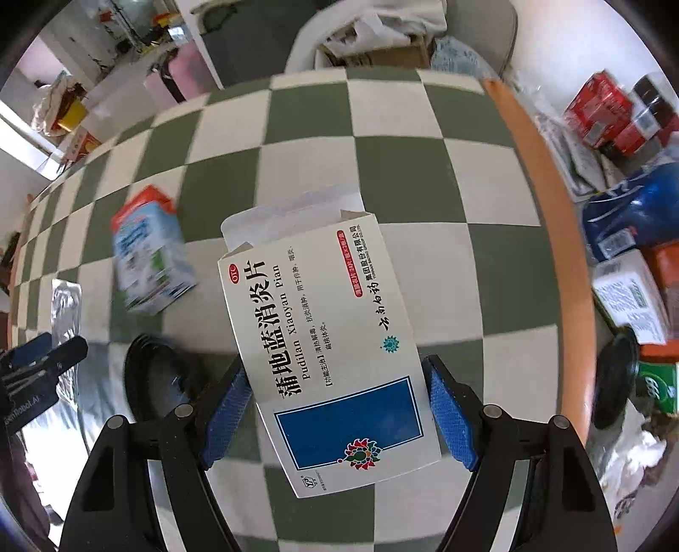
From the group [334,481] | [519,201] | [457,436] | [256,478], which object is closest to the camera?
[457,436]

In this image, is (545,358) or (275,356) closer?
(275,356)

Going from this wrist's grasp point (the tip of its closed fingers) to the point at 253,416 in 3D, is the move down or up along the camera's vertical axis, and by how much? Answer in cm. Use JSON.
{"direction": "down", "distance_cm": 4.9}

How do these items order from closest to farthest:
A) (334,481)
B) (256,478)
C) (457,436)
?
(457,436)
(334,481)
(256,478)

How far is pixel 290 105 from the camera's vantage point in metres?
0.196

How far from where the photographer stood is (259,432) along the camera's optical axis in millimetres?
152

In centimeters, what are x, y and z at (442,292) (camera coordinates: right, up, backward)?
(6.9, -0.3, -16.1)

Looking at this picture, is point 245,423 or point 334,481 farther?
point 245,423

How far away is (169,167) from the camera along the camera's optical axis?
0.636 feet

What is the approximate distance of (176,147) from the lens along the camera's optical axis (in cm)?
19.8

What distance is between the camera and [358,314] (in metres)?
0.108

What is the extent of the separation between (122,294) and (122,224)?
65mm

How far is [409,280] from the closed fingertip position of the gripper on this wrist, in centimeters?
7.0

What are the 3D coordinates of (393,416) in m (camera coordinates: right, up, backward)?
(0.025, -0.056, -0.103)

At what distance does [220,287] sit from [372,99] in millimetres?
209

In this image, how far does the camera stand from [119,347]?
0.548 ft

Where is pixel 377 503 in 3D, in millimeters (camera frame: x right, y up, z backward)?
(29, -152, -138)

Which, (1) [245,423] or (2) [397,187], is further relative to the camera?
(2) [397,187]

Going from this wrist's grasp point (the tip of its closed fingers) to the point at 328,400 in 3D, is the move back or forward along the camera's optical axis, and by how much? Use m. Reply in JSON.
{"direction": "back", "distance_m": 0.025}

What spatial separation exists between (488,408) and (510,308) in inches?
4.45

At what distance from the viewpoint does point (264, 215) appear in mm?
131

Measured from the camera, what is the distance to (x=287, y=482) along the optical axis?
0.473ft

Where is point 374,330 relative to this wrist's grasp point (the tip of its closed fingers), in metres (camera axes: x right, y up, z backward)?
(0.015, 0.019, 0.022)

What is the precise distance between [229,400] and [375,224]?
0.309 feet

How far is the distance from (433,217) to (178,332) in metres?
0.203

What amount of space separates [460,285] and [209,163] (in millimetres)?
222

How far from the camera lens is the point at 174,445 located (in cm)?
5.6
